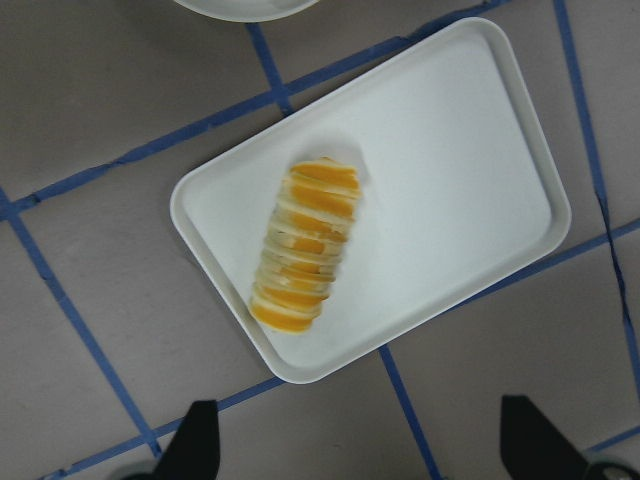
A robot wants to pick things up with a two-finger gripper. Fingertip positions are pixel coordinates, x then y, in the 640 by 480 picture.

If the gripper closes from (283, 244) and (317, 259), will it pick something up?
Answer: No

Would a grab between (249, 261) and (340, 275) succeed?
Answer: Yes

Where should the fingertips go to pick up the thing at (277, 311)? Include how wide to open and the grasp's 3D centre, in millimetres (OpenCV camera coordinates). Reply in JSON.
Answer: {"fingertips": [[252, 228], [351, 256]], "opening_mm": 86, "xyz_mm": [-16, 2, 389]}

